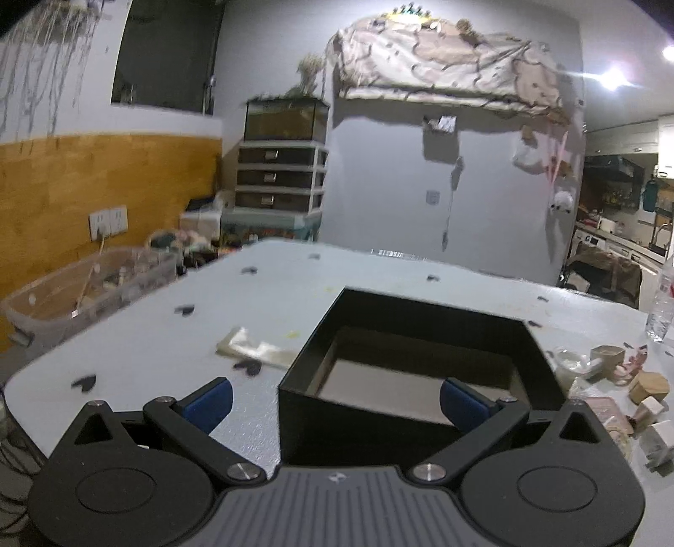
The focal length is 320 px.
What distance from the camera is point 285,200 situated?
1172 millimetres

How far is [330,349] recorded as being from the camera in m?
0.31

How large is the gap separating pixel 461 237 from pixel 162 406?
1.36m

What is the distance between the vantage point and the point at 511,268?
1.24 metres

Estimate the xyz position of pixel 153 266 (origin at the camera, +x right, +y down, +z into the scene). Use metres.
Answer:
(-0.423, -0.095, 0.641)

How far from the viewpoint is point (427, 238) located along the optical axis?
4.295 feet

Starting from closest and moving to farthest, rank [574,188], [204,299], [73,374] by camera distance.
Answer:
[73,374]
[204,299]
[574,188]

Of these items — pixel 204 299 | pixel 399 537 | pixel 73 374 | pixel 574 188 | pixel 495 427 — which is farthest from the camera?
pixel 574 188

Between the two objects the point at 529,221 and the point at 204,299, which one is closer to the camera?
the point at 204,299

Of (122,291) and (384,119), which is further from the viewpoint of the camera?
(384,119)

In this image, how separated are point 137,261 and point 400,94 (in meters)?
1.14

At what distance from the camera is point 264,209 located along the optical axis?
1193 millimetres

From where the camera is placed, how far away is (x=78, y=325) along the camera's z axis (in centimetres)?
35.5

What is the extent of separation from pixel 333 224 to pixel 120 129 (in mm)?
995

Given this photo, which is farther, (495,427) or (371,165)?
(371,165)

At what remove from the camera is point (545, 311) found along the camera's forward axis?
51.8 centimetres

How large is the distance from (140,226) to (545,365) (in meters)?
1.25

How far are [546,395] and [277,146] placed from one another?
119.5 cm

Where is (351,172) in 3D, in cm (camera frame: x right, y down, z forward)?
(6.6, -59.0, 128.8)

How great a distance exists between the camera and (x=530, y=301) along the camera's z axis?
0.56m

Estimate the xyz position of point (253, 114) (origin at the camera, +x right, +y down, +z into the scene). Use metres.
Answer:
(-0.341, -0.803, 1.096)

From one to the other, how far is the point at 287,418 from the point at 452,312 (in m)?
0.21

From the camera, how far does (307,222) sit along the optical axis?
4.019 feet
